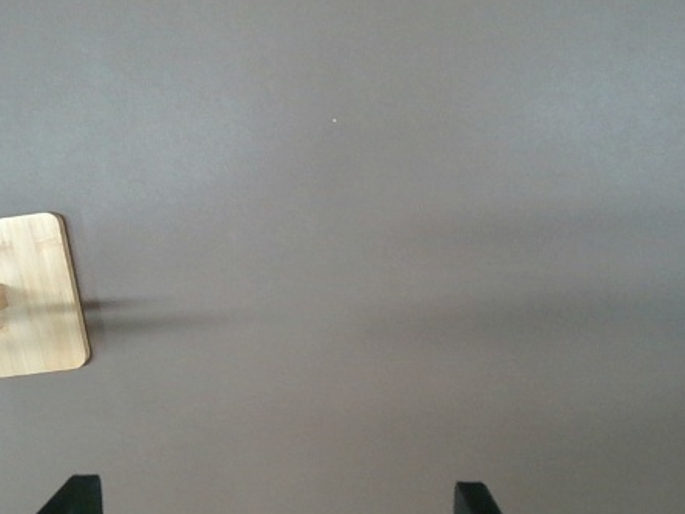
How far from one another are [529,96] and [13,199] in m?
0.515

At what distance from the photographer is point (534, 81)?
0.589m

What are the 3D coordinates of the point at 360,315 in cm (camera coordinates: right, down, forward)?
(1.8, 6.0, 61.0)

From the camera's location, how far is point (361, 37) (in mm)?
576

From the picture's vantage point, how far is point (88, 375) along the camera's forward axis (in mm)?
605

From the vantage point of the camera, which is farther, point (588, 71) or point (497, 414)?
point (497, 414)

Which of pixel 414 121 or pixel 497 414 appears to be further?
pixel 497 414

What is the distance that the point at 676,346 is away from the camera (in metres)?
0.630

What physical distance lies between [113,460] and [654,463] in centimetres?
58.4

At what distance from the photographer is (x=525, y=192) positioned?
0.602 m

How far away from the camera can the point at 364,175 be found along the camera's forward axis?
592 mm

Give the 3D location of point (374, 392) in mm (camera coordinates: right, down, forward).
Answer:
(33, 142, 621)

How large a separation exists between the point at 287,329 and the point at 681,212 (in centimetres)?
41.2

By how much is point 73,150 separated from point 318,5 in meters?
0.273

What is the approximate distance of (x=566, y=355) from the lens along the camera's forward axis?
0.625 metres

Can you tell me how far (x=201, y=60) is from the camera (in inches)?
22.50

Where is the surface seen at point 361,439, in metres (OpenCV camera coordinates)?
(0.020, 0.194, 0.627)

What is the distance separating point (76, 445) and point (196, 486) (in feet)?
0.445

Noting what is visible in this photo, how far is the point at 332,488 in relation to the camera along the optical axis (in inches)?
24.90

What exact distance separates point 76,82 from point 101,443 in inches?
14.51
